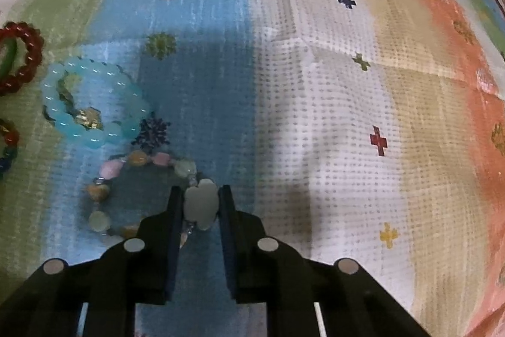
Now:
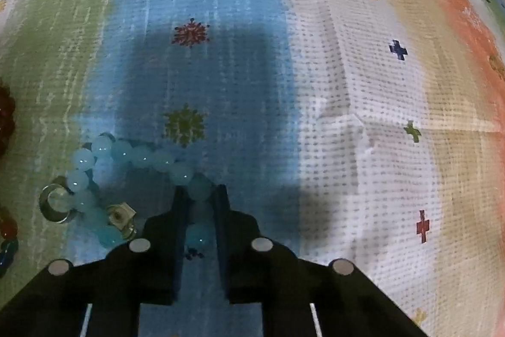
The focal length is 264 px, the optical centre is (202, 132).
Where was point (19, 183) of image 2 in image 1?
[27, 99]
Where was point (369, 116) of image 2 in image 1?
[315, 43]
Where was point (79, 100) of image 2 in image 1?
[82, 37]
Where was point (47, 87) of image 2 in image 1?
[57, 31]
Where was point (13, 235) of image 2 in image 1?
[15, 142]
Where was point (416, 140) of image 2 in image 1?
[365, 68]
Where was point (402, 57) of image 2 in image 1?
[350, 6]
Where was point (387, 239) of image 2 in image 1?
[337, 139]
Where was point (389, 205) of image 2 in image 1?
[336, 110]
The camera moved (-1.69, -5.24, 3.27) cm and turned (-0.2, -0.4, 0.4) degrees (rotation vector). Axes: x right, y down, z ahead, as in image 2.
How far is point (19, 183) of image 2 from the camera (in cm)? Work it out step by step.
Match in image 1: (27, 99)
Lens distortion: too large to triangulate
Depth by eye ≈ 12.4 cm
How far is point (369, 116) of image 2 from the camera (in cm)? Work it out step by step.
Match in image 1: (315, 43)
Lens distortion: too large to triangulate
Depth by eye ≈ 12.7 cm
